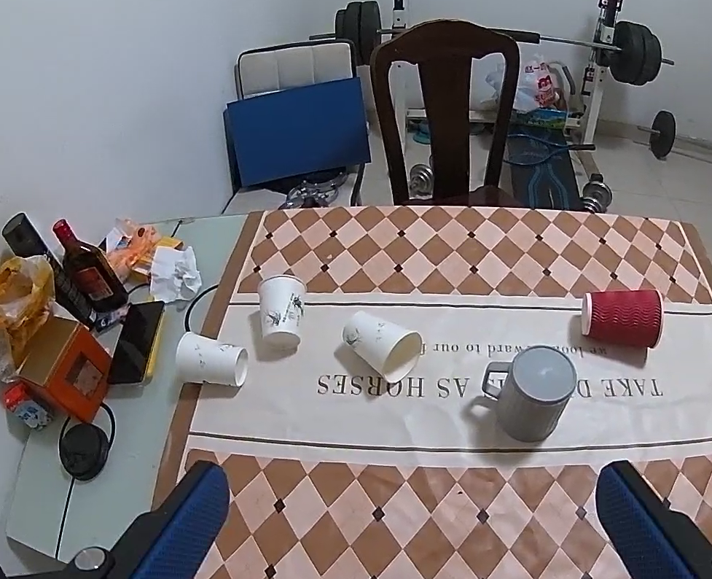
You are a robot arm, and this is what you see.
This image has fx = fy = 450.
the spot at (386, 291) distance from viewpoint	66.0 cm
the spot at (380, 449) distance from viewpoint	49.9 cm
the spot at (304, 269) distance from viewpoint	71.2 cm
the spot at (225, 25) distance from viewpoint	118.2 cm
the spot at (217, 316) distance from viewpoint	67.0 cm
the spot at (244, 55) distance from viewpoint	129.6 cm
